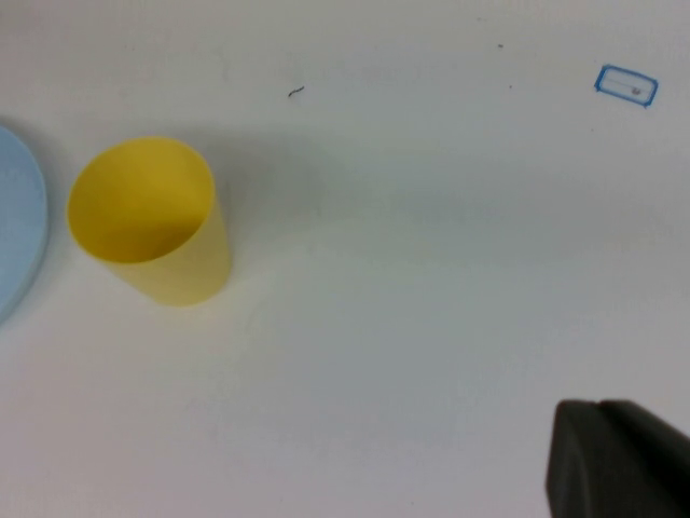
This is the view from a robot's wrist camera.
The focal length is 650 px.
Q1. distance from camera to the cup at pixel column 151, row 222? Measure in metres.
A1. 0.401 meters

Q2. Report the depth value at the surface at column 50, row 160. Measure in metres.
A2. 0.450 meters

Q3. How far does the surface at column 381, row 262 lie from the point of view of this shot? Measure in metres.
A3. 0.407 meters

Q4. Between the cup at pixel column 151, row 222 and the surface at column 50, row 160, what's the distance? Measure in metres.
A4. 0.107 meters

